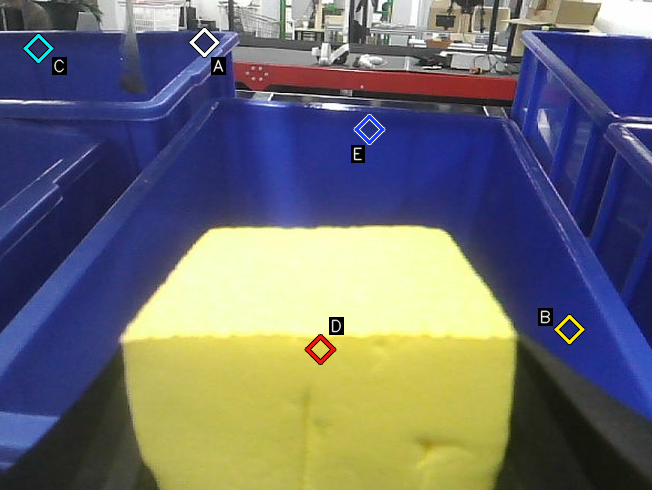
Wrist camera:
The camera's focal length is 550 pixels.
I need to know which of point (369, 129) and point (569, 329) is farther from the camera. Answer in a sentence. It would be point (369, 129).
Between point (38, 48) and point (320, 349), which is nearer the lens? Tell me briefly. Going with point (320, 349).
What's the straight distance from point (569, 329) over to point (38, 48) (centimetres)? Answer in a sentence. They're about 85.4cm apart.
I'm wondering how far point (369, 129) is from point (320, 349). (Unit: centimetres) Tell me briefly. Just about 58.6cm.
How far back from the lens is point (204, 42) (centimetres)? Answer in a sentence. It's roughly 83.2cm from the lens.
